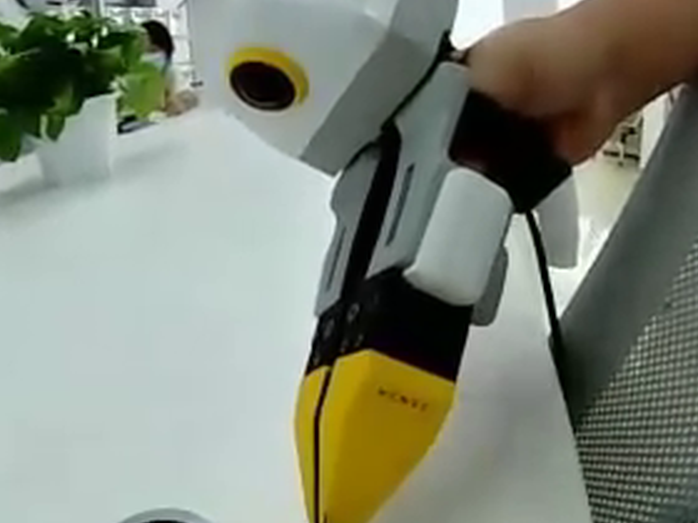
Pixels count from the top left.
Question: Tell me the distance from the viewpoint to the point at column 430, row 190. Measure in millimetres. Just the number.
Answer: 131

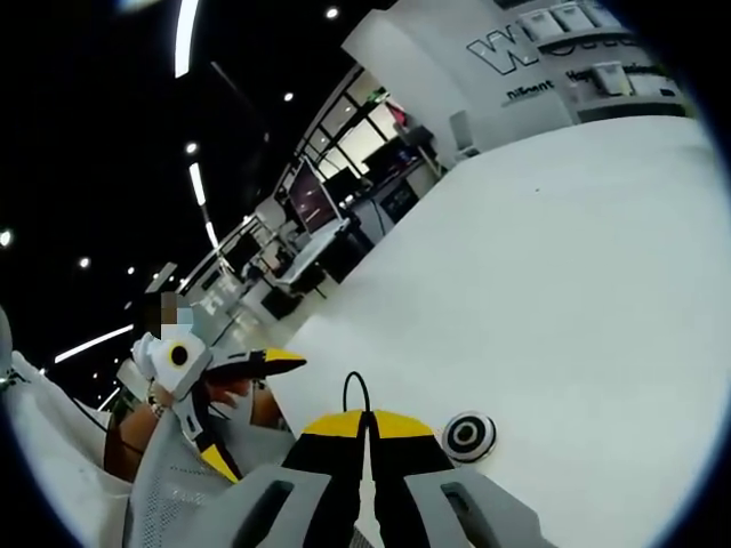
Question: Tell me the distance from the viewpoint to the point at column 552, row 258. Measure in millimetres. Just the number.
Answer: 237

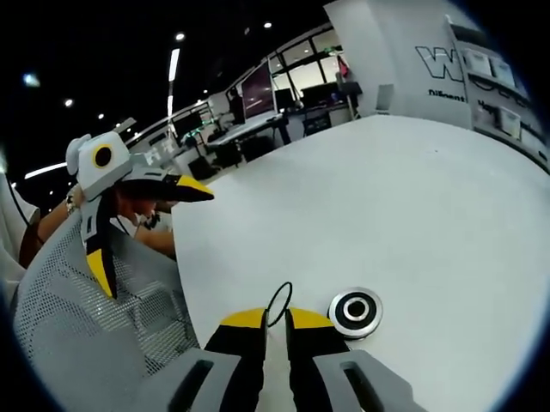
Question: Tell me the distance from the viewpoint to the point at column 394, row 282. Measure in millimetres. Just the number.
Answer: 133

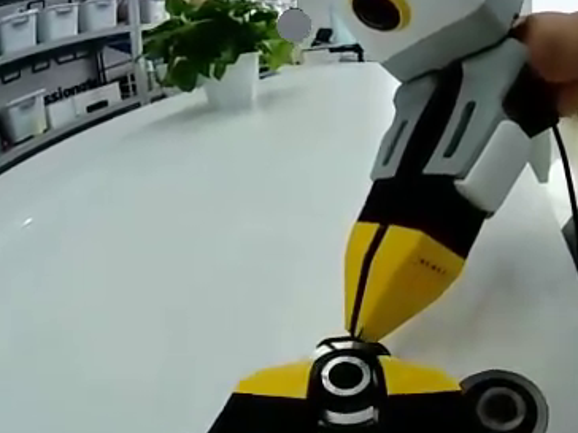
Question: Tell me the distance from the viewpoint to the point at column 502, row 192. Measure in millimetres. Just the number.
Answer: 100

